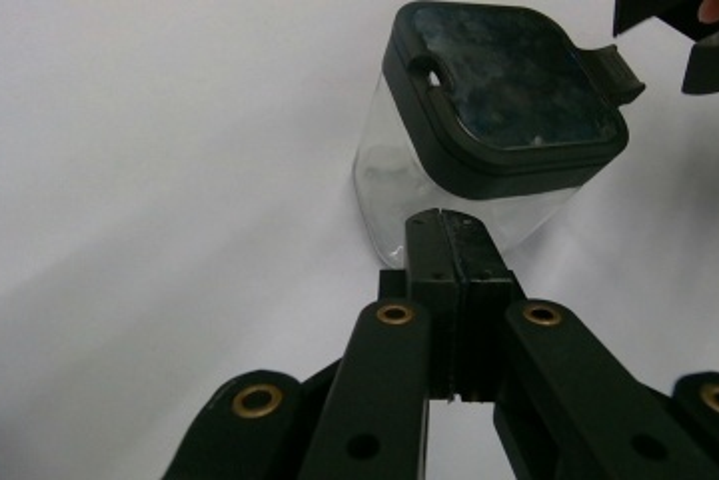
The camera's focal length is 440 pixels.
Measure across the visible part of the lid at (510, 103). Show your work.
True span ≈ 7.7 cm
Endpoints: (396, 98), (616, 108)
Span in pixels = √((616 − 396)² + (108 − 98)²) = 220 px
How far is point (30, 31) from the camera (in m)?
0.205
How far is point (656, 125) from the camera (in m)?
0.315
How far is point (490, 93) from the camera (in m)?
0.137
